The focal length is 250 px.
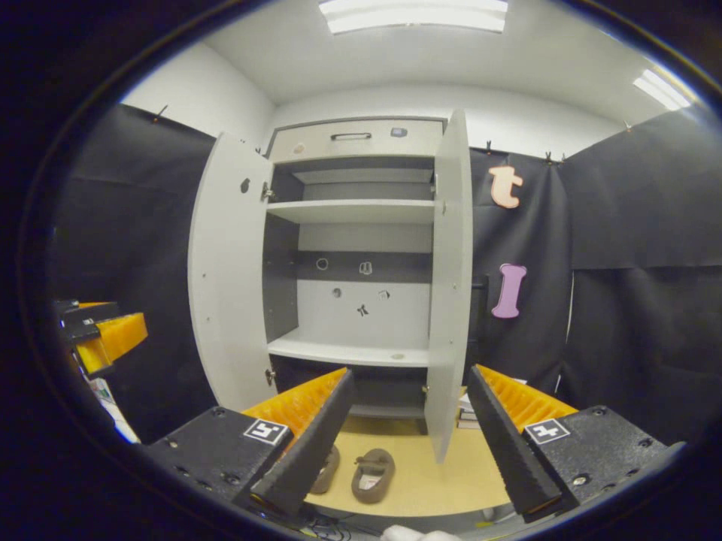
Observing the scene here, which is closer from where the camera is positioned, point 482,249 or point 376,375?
point 376,375

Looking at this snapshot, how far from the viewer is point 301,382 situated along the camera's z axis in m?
0.73

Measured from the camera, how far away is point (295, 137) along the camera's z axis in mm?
603

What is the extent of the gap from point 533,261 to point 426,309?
2.223 ft

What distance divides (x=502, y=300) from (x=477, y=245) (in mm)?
329

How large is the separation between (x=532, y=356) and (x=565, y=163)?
1332mm

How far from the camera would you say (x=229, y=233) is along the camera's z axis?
1.579 ft

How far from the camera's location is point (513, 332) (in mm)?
969

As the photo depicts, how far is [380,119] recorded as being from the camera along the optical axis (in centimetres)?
59.1

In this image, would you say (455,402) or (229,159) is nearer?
(455,402)

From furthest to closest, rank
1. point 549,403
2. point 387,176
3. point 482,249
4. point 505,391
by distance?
1. point 482,249
2. point 387,176
3. point 505,391
4. point 549,403

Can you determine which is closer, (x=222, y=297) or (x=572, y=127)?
(x=222, y=297)

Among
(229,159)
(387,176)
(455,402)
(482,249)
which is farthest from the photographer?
(482,249)

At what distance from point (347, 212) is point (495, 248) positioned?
77.8cm

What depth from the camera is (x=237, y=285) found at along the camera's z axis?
517 millimetres

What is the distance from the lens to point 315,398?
0.11 meters

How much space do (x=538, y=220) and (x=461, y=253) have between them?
42.59 inches

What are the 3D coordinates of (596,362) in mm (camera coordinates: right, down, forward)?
(1057, 496, 619)

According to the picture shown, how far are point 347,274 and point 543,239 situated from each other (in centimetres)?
100.7

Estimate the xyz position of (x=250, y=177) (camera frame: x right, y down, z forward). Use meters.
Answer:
(-0.292, -0.261, 0.520)

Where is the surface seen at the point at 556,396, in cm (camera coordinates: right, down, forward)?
(106.9, 83.7, 84.3)

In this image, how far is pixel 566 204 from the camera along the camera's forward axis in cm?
93.7

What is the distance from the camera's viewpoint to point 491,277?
3.356 ft
